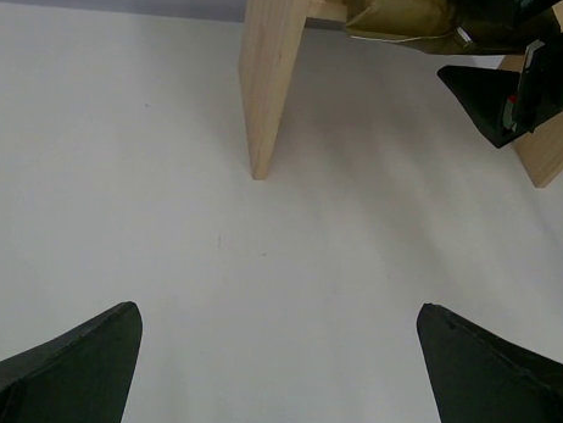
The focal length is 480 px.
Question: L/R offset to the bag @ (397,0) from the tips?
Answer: Right 78 millimeters

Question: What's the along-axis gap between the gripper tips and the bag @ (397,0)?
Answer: Roughly 276 millimeters

